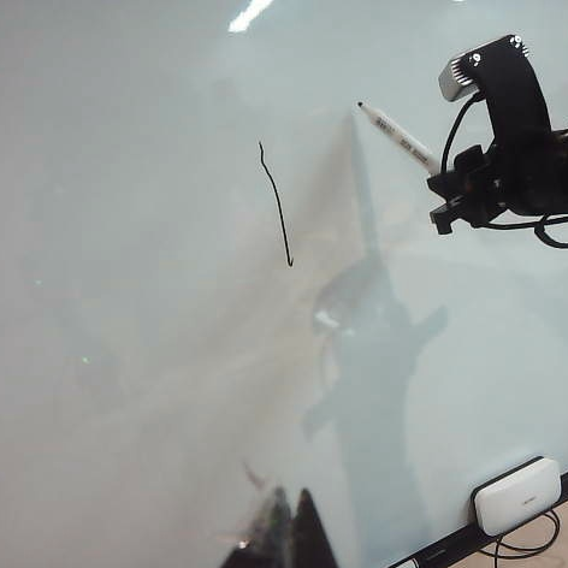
the whiteboard seen at (x=152, y=373) depth from viewpoint: 51.0 cm
the whiteboard seen at (x=152, y=373) L/R: Left
